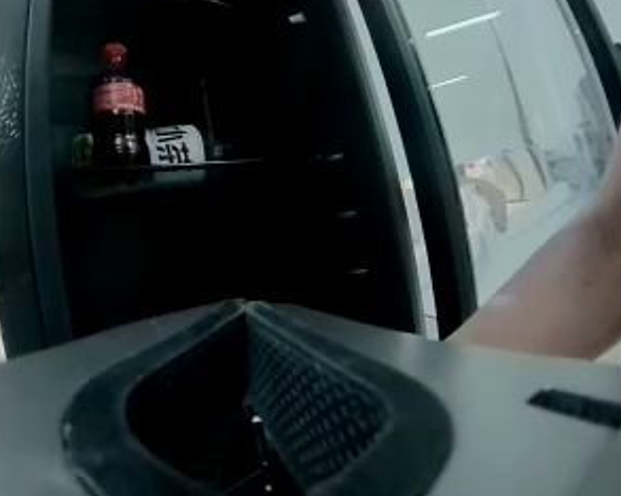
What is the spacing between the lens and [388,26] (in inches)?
12.11

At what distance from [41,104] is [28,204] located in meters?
0.05

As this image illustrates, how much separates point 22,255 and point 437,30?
0.49m

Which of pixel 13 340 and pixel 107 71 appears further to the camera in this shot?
pixel 107 71

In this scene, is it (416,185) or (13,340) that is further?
(416,185)

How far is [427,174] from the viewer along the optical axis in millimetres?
339

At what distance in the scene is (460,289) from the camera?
354 millimetres

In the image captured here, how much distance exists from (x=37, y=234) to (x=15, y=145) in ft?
0.15

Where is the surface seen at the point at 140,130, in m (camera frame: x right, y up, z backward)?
(-0.173, 0.114, -0.281)

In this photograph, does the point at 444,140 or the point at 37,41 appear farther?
the point at 444,140

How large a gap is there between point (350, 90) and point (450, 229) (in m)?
0.19

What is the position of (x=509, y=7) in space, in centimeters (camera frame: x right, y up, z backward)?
(33.6, 33.8, -38.1)

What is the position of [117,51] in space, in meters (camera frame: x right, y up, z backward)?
(-0.212, 0.209, -0.264)

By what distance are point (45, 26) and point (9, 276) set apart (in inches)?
5.41

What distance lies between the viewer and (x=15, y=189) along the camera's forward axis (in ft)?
0.36

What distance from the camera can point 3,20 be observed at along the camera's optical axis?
0.09 meters

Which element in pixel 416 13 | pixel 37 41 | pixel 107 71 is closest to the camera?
pixel 37 41

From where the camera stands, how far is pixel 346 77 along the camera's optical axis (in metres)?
0.35

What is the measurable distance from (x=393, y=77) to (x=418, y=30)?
92mm

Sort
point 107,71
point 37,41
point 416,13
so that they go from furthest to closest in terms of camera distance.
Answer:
1. point 416,13
2. point 107,71
3. point 37,41

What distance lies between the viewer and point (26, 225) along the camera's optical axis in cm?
11.6

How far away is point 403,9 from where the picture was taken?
12.74 inches

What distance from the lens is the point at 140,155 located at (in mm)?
286
